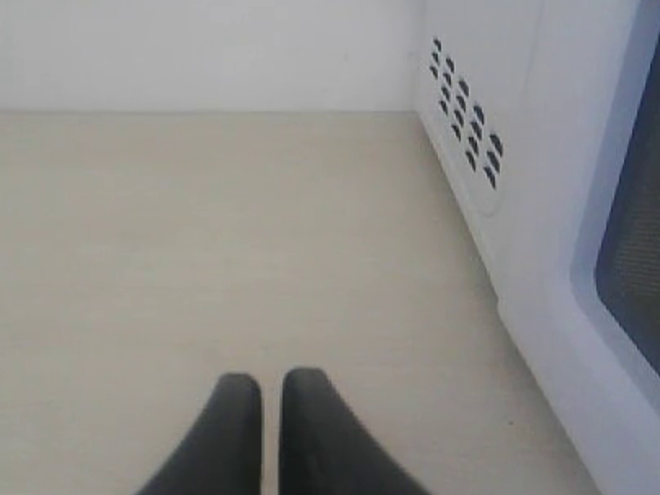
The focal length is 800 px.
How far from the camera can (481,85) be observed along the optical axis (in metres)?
0.47

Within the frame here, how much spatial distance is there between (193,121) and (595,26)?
0.38 meters

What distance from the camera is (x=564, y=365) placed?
35.1cm

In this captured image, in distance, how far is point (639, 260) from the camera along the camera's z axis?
1.005 feet

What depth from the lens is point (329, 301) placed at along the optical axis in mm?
440

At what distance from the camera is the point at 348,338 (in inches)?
16.28

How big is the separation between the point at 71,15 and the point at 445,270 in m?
0.35

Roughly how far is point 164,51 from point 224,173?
131 mm

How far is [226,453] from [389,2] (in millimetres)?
569

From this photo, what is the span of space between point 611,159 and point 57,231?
323 millimetres

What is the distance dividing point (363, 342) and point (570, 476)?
4.58 inches

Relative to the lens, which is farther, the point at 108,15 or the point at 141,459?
the point at 108,15

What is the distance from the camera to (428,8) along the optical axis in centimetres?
60.4

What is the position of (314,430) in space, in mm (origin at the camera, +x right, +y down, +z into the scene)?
(-2, 22, 95)

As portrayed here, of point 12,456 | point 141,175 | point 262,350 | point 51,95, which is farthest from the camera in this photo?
point 51,95

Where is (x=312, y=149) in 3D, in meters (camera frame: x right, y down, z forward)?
(-0.013, -0.074, 0.604)

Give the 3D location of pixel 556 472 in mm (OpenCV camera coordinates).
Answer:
(93, 94, 345)

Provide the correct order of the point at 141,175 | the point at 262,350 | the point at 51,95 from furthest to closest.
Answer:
1. the point at 51,95
2. the point at 141,175
3. the point at 262,350

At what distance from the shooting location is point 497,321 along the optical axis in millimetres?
429

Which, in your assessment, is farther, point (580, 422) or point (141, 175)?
point (141, 175)

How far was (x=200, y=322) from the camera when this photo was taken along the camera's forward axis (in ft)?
1.37

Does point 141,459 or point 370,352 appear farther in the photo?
point 370,352

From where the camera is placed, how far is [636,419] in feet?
0.97
